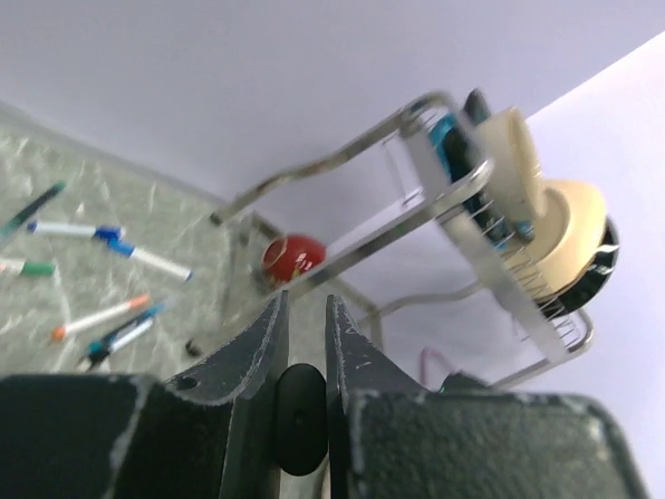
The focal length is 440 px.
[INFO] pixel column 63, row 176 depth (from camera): 52.2 cm
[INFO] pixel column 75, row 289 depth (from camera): 45.7 cm
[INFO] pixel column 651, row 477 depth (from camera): 68.7 cm
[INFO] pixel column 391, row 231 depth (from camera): 45.4 cm
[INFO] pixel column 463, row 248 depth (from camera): 47.8 cm
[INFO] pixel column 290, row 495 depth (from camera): 55.4 cm
